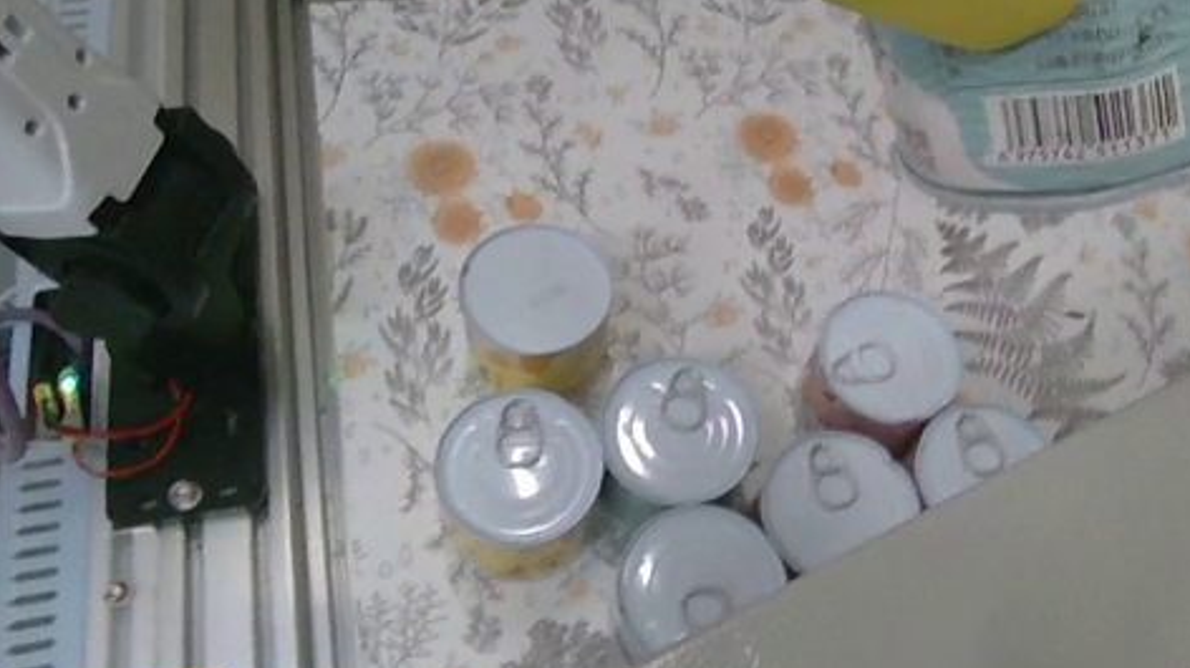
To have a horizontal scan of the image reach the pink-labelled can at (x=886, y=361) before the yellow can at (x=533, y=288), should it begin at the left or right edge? Right.
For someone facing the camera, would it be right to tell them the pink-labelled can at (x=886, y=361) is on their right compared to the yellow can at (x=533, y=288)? No.
